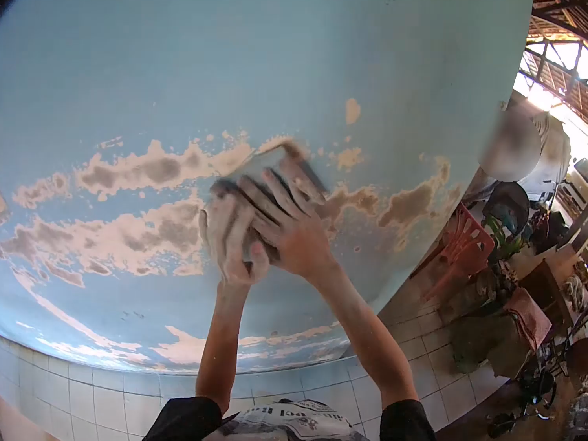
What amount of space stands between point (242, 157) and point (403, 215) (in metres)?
0.295

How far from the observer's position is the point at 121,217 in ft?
0.936

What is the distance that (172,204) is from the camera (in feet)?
0.962

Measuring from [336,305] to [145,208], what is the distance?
0.985 feet

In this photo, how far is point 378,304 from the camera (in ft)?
2.212

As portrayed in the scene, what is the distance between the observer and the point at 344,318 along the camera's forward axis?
1.065 ft

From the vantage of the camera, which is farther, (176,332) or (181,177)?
(176,332)

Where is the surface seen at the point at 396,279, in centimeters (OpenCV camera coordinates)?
(26.9, 15.4, 58.4)

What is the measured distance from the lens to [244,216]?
0.850ft

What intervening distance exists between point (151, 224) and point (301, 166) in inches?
9.04

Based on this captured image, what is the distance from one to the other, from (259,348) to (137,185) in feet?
2.484

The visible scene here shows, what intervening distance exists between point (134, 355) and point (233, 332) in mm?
880

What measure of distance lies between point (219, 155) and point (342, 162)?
150 mm

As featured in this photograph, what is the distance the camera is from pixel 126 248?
332 mm

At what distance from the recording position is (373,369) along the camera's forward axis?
1.031ft

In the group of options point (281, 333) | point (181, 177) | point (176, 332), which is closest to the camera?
point (181, 177)

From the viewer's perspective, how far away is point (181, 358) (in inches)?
32.59

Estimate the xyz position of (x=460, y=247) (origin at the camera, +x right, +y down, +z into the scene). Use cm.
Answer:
(112.3, 17.1, 134.5)

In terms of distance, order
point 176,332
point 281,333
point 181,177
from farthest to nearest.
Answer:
point 281,333, point 176,332, point 181,177

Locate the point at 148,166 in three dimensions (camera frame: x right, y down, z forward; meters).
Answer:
(-0.171, -0.064, 0.242)

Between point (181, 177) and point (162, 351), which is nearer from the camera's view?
point (181, 177)

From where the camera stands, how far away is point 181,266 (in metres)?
0.388
